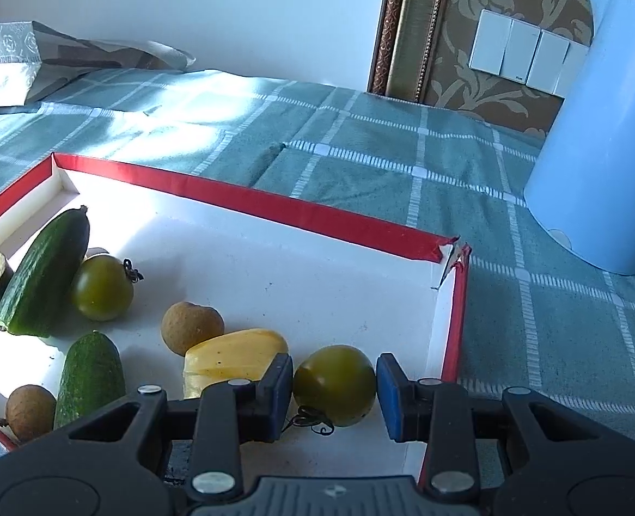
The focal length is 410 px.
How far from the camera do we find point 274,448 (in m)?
0.17

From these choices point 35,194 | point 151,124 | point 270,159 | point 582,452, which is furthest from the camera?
point 151,124

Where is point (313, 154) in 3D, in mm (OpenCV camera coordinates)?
(-4, -92, 355)

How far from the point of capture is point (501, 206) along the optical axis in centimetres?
33.1

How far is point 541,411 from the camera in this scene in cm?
7.4

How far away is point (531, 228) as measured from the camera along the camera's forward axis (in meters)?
0.31

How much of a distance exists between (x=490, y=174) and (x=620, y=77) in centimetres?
16.5

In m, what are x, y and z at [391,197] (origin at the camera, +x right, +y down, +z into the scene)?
(0.058, -0.048, 0.318)

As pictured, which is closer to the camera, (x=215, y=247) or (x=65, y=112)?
(x=215, y=247)

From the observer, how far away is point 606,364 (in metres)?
0.21

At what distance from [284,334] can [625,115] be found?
29.4 cm

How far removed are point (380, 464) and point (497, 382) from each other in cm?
8.4

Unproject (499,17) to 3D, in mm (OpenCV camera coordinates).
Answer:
(238, -323, 433)

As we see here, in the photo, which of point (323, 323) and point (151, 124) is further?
point (151, 124)

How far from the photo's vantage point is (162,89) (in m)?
0.46

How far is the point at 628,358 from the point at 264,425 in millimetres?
262

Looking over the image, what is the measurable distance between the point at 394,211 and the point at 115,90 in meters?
0.41

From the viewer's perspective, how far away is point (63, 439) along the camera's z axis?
60 millimetres

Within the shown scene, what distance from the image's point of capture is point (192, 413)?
86 mm

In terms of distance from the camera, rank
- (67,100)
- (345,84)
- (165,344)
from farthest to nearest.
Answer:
(345,84)
(67,100)
(165,344)

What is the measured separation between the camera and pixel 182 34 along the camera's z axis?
587mm

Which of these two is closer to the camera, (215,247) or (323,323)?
(323,323)

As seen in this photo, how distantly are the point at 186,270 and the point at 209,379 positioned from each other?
3.50 inches
